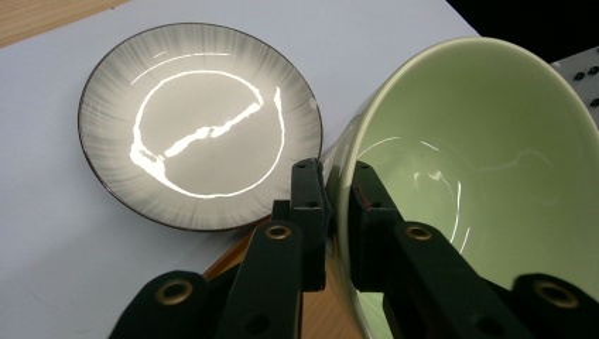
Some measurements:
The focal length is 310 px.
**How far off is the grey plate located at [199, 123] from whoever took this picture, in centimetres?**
~29 centimetres

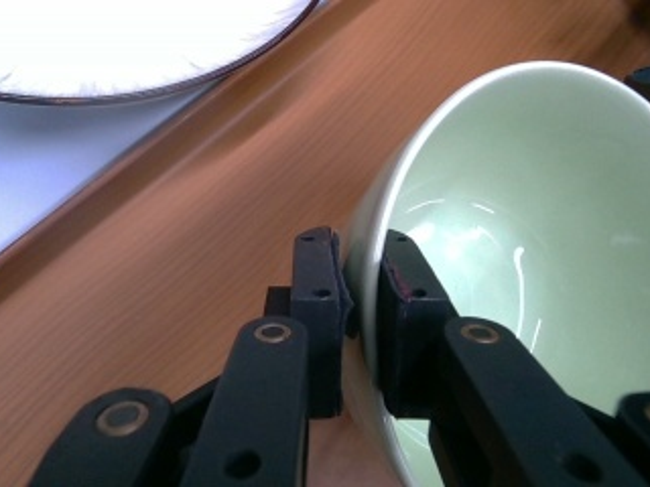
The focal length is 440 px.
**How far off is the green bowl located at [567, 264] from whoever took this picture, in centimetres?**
~20 centimetres

